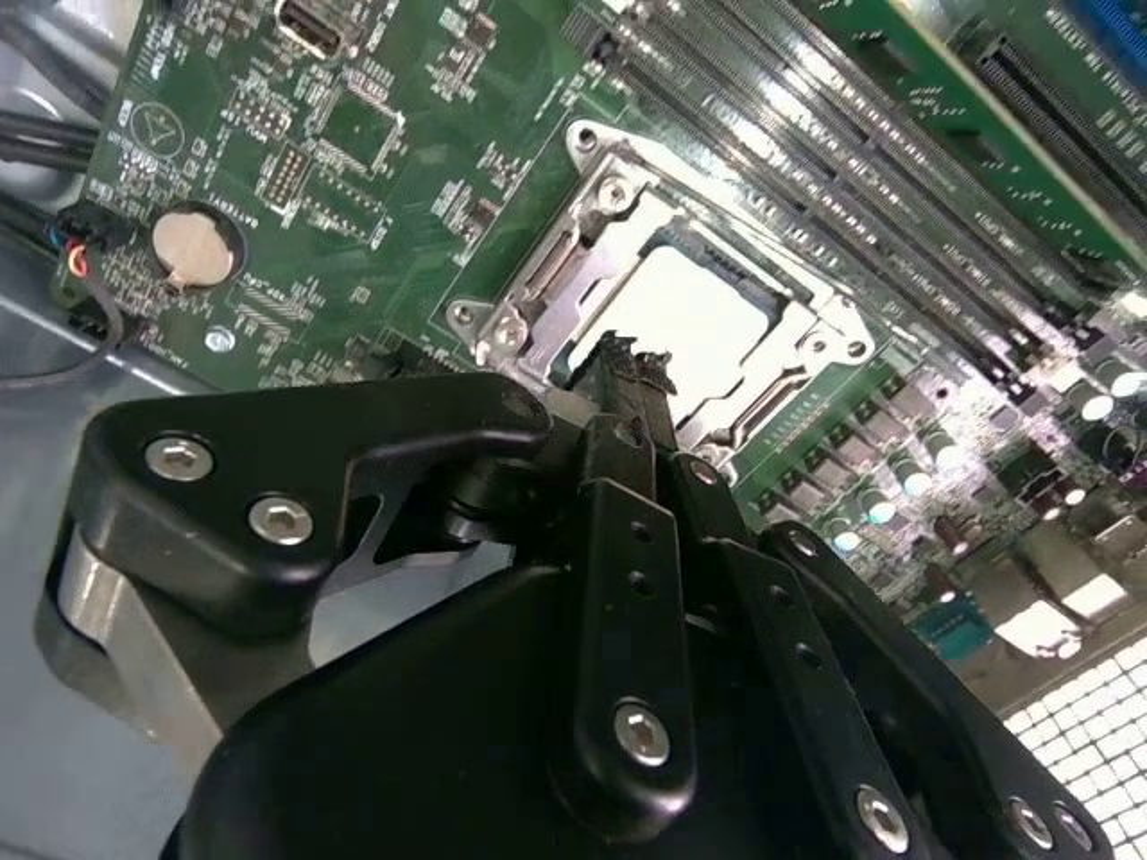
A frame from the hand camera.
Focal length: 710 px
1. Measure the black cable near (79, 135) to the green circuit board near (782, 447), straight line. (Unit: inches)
8.2 inches.
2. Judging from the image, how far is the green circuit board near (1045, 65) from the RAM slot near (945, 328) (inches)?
2.5 inches.
